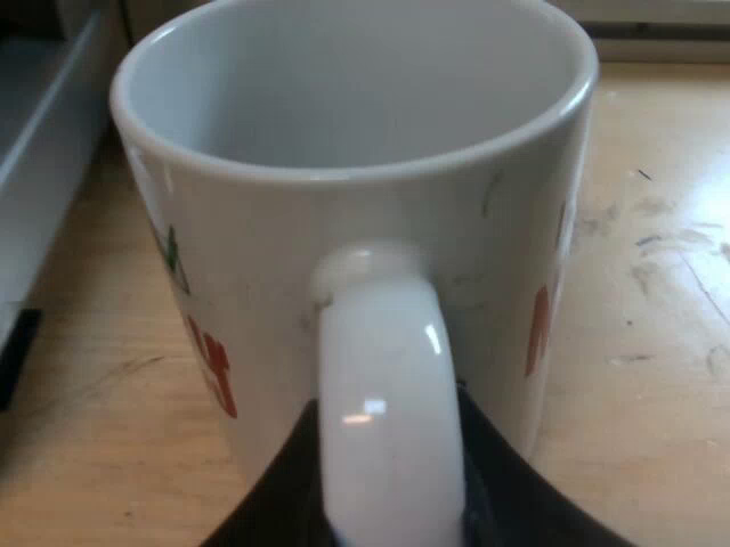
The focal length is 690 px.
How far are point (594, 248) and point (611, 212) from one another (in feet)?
0.07

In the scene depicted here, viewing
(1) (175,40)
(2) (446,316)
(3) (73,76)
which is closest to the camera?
(2) (446,316)

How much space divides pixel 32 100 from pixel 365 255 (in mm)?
147

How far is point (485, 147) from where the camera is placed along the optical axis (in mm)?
97

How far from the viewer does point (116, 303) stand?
0.22 m

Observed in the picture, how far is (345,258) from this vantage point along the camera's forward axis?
97 millimetres

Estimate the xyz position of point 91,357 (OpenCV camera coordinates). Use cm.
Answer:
(-8.1, 2.1, 20.2)

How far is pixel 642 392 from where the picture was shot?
0.20 m

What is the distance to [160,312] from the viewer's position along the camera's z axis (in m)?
0.21

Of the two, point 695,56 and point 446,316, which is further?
point 695,56

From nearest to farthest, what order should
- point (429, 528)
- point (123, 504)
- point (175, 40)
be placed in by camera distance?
point (429, 528)
point (175, 40)
point (123, 504)

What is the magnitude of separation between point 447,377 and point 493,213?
0.03 metres

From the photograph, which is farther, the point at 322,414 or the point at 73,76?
the point at 73,76

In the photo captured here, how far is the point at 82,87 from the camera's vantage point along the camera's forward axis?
0.22 meters

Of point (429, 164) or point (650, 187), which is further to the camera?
point (650, 187)

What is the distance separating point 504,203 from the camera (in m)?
0.10

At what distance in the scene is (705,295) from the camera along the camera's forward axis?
0.725ft

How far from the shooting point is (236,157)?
152mm

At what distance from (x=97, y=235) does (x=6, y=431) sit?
7.6cm

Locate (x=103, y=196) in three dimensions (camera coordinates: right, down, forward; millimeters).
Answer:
(-97, -32, 250)

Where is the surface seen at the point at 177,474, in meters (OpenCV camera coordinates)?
(-0.050, 0.048, 0.177)

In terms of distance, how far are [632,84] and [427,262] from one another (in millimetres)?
244
